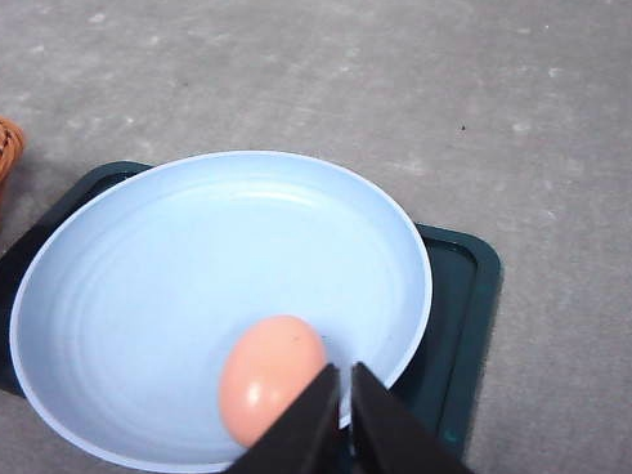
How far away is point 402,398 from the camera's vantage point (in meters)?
0.268

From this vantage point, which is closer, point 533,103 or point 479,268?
point 479,268

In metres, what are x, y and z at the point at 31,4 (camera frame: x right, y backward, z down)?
(-0.289, -0.612, -0.237)

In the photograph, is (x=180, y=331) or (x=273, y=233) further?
(x=273, y=233)

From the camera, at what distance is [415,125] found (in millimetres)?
425

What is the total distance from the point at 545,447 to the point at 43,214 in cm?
32.1

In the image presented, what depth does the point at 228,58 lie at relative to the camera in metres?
0.510

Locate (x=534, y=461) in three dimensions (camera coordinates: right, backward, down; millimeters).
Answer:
(94, -247, 97)

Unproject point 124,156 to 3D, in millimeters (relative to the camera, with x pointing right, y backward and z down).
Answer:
(-135, -419, -57)

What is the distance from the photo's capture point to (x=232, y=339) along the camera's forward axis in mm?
295

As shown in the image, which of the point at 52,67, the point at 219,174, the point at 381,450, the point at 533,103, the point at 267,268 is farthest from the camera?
the point at 52,67

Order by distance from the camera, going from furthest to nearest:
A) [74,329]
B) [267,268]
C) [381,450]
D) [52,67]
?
[52,67], [267,268], [74,329], [381,450]

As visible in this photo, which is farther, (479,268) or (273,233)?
(273,233)

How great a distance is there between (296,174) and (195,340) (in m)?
0.118

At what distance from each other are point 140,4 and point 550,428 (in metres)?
0.545

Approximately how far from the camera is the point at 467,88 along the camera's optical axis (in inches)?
17.95

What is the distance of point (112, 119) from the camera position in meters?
0.454

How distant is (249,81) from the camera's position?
0.482m

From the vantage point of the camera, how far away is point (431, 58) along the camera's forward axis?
490 mm

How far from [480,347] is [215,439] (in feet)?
0.431

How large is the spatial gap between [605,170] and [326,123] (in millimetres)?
196

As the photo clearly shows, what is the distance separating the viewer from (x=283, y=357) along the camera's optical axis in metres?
0.238

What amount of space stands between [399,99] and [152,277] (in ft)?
0.779
